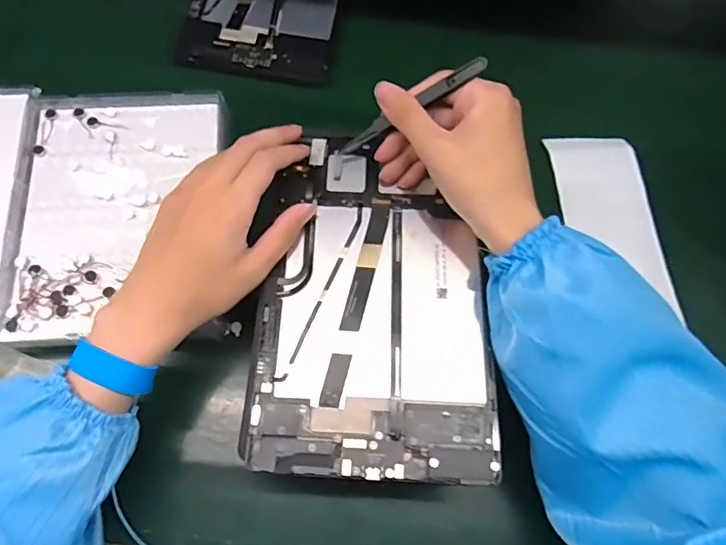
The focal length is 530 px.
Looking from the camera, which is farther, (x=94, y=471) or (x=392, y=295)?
(x=392, y=295)

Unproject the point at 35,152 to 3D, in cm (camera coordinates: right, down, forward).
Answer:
(-27.3, -10.0, 42.5)

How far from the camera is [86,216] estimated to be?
409mm

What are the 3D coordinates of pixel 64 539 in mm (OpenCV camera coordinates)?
(-166, 149, 285)

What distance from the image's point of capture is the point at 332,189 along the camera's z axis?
38.8cm

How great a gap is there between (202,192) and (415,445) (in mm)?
204

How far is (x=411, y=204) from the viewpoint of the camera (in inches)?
15.04

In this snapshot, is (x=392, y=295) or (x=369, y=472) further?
(x=392, y=295)

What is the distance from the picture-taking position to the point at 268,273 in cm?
35.2

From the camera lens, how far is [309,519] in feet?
1.226

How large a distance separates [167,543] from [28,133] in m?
0.346

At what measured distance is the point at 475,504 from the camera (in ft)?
1.266

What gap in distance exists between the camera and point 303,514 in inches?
14.77

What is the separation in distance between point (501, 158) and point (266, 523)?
0.294 metres

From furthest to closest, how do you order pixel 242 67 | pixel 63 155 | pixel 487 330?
pixel 242 67, pixel 63 155, pixel 487 330

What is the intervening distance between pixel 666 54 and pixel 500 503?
45.0 cm

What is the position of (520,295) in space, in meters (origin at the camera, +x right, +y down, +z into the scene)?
(0.091, 0.013, 0.313)

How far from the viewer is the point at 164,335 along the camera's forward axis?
1.052ft

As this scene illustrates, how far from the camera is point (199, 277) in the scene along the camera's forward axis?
1.058ft

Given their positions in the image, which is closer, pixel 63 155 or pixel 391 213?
pixel 391 213

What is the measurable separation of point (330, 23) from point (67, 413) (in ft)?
1.415

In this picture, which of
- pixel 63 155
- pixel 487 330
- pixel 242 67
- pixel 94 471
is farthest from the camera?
pixel 242 67

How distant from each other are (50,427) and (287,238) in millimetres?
181
